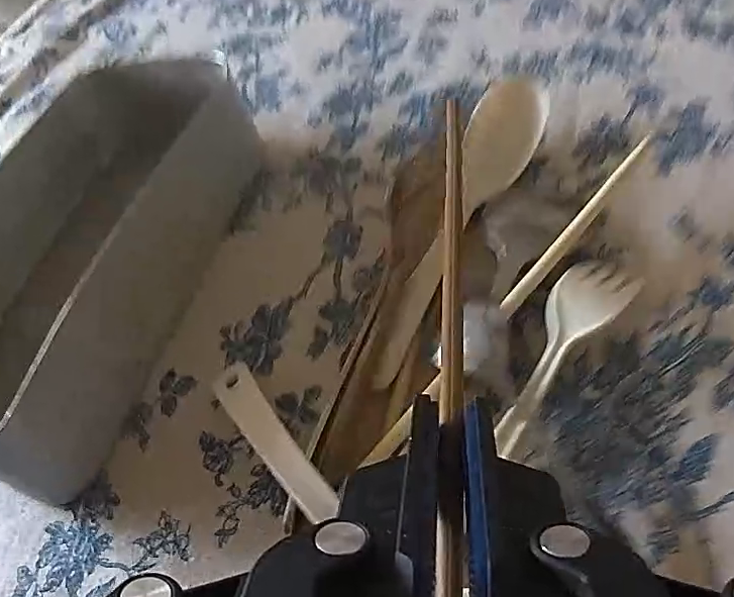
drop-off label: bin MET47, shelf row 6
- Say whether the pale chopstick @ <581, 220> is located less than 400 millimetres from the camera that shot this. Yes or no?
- yes
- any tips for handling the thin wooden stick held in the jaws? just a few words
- grip gently, keep it steady
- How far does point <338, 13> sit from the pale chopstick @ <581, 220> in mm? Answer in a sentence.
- Measured in 3D, the distance from the pale chopstick @ <581, 220> to point <338, 13> is 243 millimetres.
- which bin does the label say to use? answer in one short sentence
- the label says to use bin MET47.
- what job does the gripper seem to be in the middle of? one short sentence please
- it seems to be picking up utensils, maybe to put them in the grey container.
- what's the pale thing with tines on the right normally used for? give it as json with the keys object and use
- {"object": "fork", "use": "picking up and eating food"}
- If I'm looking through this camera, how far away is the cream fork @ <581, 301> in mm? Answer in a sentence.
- Along the camera's viewing axis, the cream fork @ <581, 301> is 191 millimetres out.
